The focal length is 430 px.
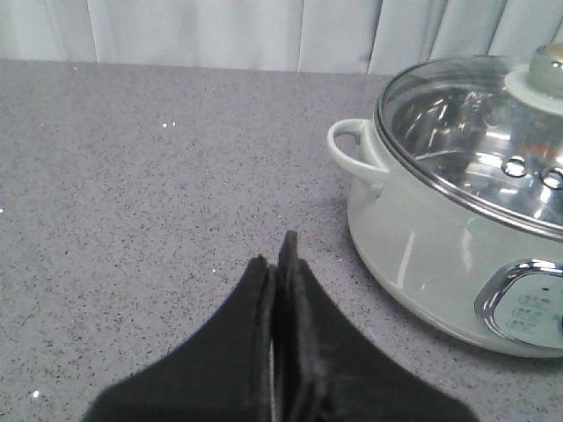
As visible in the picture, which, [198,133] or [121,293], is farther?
[198,133]

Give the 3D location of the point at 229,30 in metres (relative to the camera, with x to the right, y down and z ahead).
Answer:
(-0.081, -0.246, 0.661)

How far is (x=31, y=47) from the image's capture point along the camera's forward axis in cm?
66.6

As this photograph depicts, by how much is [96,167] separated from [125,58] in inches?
10.82

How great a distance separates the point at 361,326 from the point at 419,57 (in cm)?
50.4

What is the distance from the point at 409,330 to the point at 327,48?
475 millimetres

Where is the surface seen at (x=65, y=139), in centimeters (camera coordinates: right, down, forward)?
(-25.8, -6.2, 51.7)

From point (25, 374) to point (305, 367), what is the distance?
0.306 m

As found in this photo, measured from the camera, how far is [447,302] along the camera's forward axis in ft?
0.978

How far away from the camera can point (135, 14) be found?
63.5 centimetres

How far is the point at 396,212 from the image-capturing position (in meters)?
0.302

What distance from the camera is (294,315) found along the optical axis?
9.7 cm

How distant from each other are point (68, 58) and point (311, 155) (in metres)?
0.433

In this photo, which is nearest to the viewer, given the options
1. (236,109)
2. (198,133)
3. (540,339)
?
(540,339)

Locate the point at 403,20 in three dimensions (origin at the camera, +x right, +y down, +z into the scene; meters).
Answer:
(0.181, -0.256, 0.652)

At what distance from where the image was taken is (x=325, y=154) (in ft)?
1.723

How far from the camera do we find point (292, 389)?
3.19 inches

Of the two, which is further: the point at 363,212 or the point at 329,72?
the point at 329,72

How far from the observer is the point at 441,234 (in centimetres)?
27.6

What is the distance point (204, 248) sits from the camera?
0.396 m

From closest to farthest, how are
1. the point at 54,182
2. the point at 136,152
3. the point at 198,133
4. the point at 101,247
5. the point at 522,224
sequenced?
the point at 522,224
the point at 101,247
the point at 54,182
the point at 136,152
the point at 198,133

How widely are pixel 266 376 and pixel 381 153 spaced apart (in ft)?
0.821
